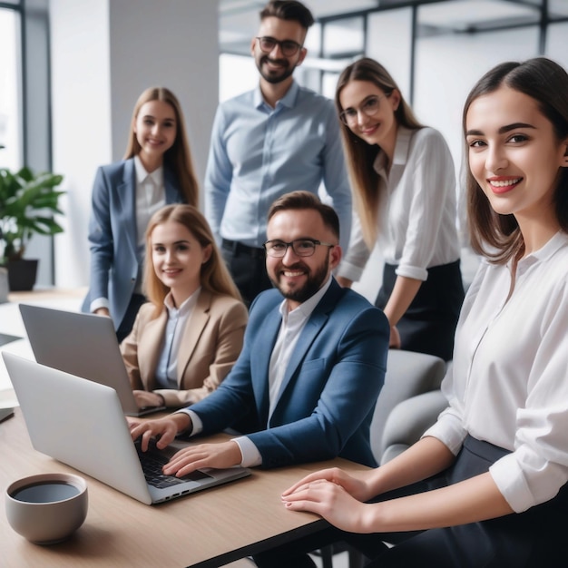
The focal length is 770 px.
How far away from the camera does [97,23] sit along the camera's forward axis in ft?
14.1

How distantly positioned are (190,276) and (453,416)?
3.47ft

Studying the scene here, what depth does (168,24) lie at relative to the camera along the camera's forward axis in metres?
4.48

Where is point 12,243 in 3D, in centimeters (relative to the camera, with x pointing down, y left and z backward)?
(-24, 160, -454)

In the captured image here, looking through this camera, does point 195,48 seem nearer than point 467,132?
No

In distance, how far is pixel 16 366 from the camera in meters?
1.38

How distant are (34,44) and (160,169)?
7.71ft

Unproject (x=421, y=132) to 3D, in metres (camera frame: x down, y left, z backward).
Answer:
(-0.47, -0.43, -2.40)

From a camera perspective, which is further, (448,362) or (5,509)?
(448,362)

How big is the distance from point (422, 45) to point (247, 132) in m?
4.57

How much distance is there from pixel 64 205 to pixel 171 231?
8.98 feet

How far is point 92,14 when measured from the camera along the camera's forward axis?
171 inches

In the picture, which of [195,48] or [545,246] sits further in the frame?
[195,48]

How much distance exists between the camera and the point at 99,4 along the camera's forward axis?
14.0 feet

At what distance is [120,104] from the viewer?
4320 mm

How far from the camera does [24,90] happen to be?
4.88 meters

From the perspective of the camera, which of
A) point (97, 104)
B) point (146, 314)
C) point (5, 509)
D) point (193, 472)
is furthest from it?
point (97, 104)

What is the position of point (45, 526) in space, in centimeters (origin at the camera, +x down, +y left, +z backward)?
(35, 34, -111)

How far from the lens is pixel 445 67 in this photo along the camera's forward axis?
689 centimetres

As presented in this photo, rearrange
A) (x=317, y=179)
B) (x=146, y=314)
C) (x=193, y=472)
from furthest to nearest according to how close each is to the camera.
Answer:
1. (x=317, y=179)
2. (x=146, y=314)
3. (x=193, y=472)

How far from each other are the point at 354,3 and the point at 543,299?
6551 millimetres

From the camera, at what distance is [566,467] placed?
1.16 m

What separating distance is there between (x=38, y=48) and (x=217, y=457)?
4.12m
